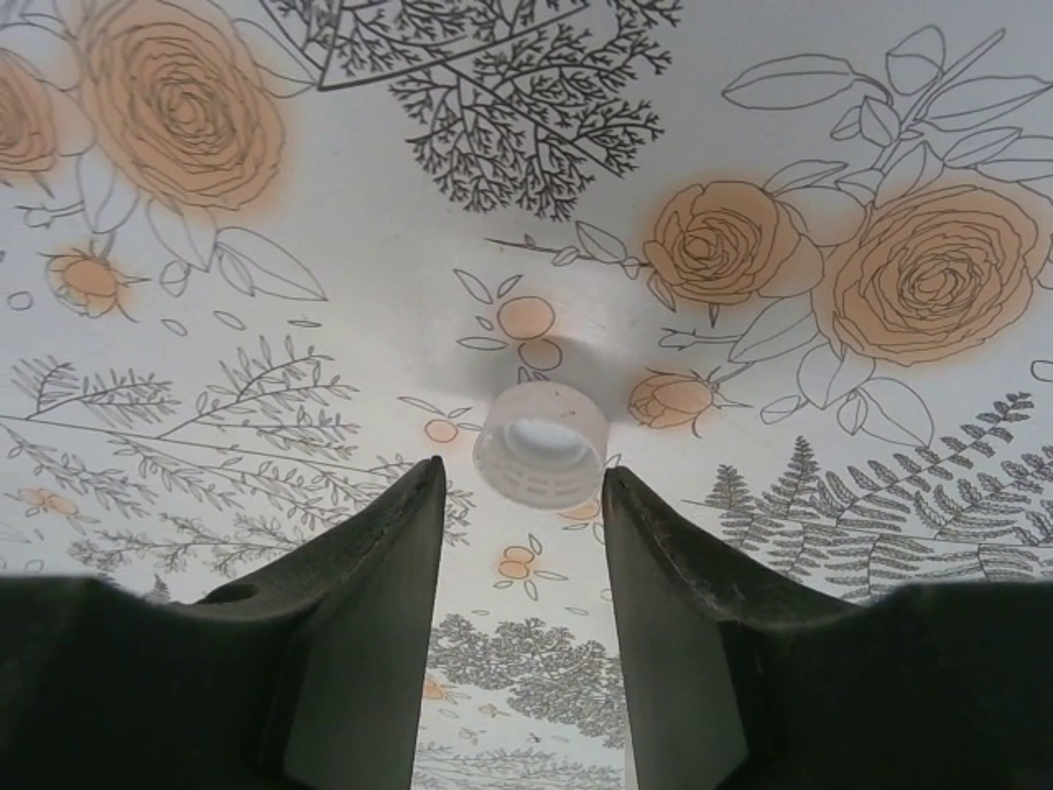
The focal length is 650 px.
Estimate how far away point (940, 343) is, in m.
0.132
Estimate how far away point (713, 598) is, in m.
0.072
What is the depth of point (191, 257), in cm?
14.4
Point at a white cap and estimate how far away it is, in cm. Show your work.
Location: (543, 440)
Endpoints: (480, 432), (605, 457)
Size in pixels = √((605 − 480)² + (457 − 432)²) = 127 px
Real size ≈ 2.9 cm
Distance = focal length × real size ÷ size in pixels = 650 × 2.9 ÷ 127 = 14.8 cm
